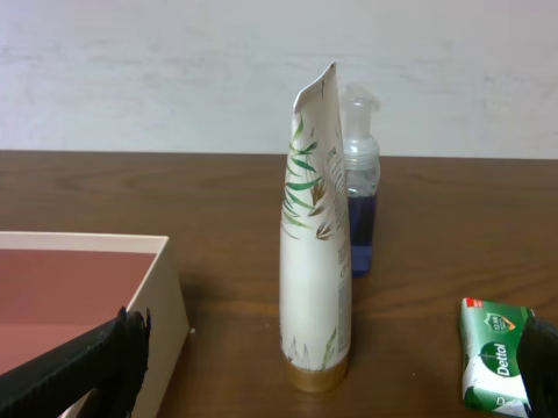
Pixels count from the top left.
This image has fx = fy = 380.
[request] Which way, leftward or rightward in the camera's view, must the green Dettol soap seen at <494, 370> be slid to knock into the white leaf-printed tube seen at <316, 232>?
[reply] leftward
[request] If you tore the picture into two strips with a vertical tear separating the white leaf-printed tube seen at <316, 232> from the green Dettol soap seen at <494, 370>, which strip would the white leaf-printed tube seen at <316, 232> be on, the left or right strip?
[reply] left
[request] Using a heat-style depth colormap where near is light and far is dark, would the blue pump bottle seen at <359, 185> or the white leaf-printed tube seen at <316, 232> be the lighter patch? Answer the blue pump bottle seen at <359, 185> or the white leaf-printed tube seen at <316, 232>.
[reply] the white leaf-printed tube
